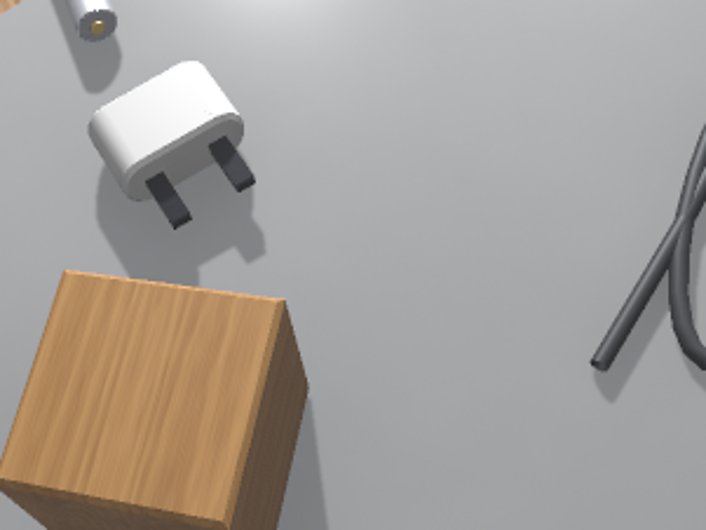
Prompt: I'm trying to tell which is farther from the camera, the plug at 170,137 or the cube at 160,423.
Response: plug

Prompt: What's the depth of the spot at 564,505 in this frame, in centimeters? Number only.
Response: 27.7

Prompt: Report the depth value at the spot at 130,228. In centimeters, please. Number only.
Response: 32.7

Prompt: Find the real distance, not the image one, between the plug at 170,137 and the cube at 160,423. In centimeters, please. Number only.
Response: 11.2

